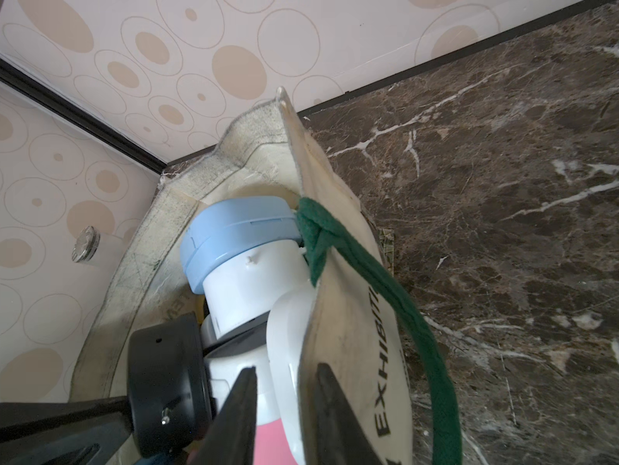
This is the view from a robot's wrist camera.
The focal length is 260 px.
**Q: in the gripper's own frame, how should the end effector translate to align with the canvas bag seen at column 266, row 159?
A: left by 1.4 centimeters, up by 4.6 centimeters
B: left by 1.4 centimeters, down by 4.6 centimeters**
A

**Robot, how far forward along the gripper's axis is the canvas bag from your fingertips?
A: 13.1 centimeters
B: 18.9 centimeters
C: 9.1 centimeters
D: 6.3 centimeters**
A

